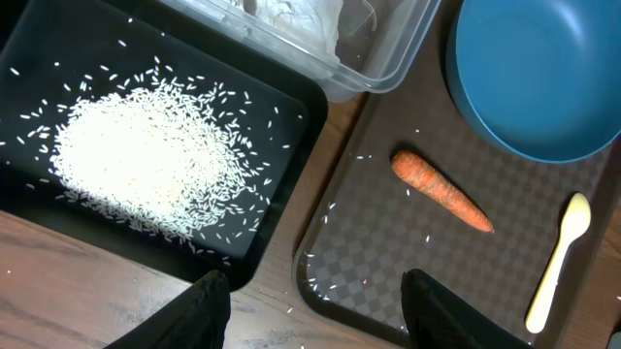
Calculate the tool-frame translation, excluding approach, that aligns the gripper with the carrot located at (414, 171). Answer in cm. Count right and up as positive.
(9.7, -5.5)
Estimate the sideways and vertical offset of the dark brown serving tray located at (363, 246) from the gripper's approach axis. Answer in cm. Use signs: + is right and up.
(5.0, -12.7)
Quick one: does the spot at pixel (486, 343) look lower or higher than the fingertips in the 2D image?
lower
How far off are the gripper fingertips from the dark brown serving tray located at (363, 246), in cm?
22.3
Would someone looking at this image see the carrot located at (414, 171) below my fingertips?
no
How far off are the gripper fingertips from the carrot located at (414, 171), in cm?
22.8
